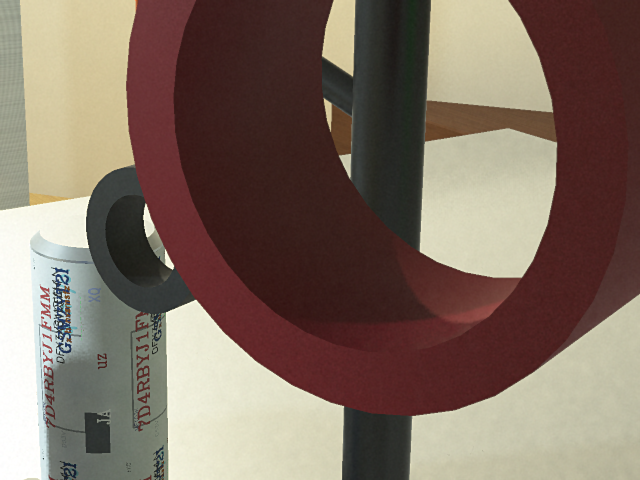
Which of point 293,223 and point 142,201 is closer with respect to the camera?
point 293,223

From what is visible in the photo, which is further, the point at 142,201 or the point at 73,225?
the point at 73,225

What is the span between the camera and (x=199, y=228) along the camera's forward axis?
0.254 meters

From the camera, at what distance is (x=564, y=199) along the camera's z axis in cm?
21.0

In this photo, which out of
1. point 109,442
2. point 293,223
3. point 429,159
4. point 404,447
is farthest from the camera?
point 429,159

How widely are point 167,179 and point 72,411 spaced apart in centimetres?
30.5

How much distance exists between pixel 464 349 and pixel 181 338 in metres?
0.574

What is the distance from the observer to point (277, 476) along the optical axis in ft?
2.084

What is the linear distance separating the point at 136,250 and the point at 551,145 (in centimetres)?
81.5

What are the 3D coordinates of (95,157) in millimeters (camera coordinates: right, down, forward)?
(-580, -213, 3555)

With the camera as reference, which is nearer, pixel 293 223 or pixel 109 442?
pixel 293 223

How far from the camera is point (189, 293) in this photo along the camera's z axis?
0.451 metres

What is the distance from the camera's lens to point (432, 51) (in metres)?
3.164

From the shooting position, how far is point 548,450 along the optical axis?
0.666m

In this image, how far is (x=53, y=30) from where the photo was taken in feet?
11.448

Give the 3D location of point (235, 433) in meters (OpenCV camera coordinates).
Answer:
(-0.042, 0.095, 0.676)

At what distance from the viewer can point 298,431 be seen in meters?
0.680

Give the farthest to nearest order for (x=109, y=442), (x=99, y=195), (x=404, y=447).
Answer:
(x=109, y=442) > (x=99, y=195) > (x=404, y=447)

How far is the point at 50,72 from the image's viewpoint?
352.8 centimetres

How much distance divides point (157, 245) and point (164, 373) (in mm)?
56

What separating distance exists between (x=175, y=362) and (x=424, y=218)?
31.8 cm

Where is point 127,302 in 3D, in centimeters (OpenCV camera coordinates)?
(-6.6, 2.1, 46.9)

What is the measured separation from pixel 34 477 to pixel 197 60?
417mm
